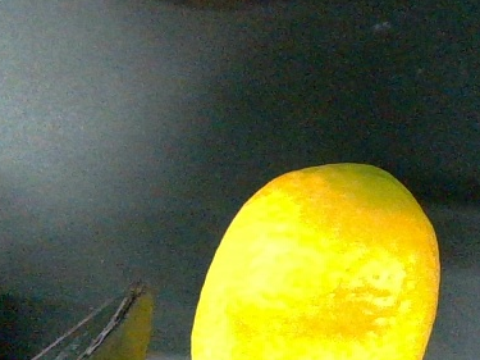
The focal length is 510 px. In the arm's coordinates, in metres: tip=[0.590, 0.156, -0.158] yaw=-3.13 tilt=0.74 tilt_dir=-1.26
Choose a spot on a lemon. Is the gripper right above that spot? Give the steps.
Lemon: at (316, 323)
Where the gripper would land: (354, 302)
Gap right in the picture ≈ -0.008 m
Gap up in the picture ≈ -0.004 m
Picture right, in the arm's axes = (cos(yaw), sin(yaw)) = (cos(-3.13), sin(-3.13)) = (-1.000, -0.012)
Picture up, in the arm's axes = (-sin(yaw), cos(yaw)) = (0.012, -1.000)
Move = gap right × picture right + gap up × picture up = -0.008 × (-1.000, -0.012) + (-0.004) × (0.012, -1.000) = (0.008, 0.004) m
New position = tip + move = (0.590, 0.156) + (0.008, 0.004) = (0.598, 0.160) m
Distance to move = √(0.008² + 0.004²) = 0.009 m
Lined up (within 0.02 m)? 0.009 < 0.02, so yes
